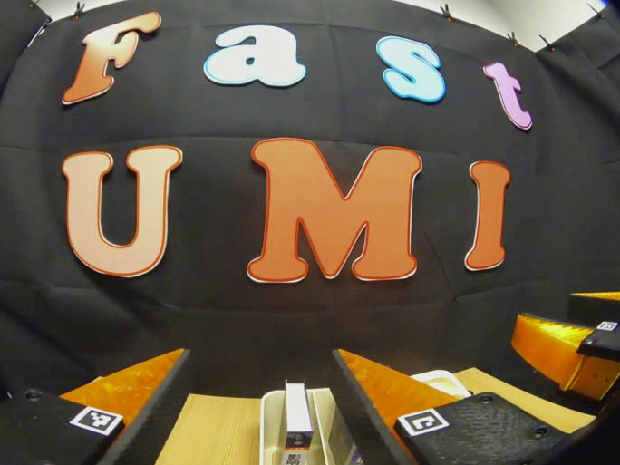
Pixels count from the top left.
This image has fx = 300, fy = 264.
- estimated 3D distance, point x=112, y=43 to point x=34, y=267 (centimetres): 70.7
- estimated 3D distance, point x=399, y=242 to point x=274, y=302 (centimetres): 31.4
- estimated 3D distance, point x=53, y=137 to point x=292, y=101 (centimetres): 59.6
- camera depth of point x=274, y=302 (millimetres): 606
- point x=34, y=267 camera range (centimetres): 46.8
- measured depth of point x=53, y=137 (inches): 18.1
